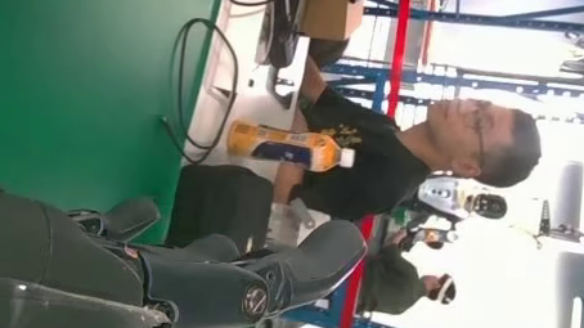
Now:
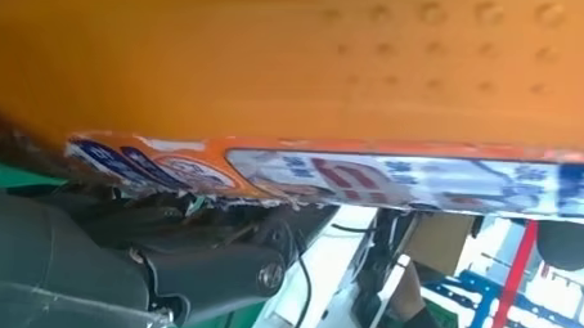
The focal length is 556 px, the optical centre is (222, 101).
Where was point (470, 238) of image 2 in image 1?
[350, 4]
